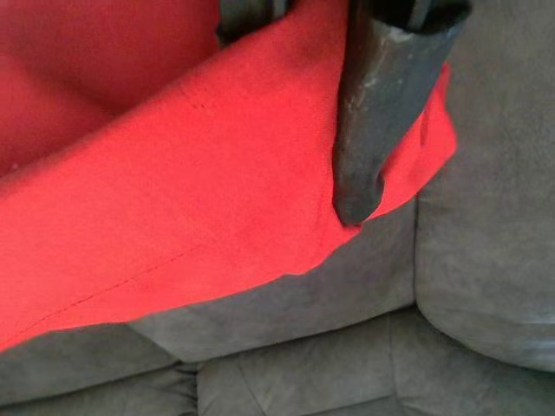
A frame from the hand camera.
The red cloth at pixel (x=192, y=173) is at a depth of 6 centimeters.
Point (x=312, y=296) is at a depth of 52 centimeters.
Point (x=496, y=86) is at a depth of 26 centimeters.
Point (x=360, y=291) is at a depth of 54 centimeters.
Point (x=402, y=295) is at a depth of 58 centimeters.
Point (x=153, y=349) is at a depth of 64 centimeters.
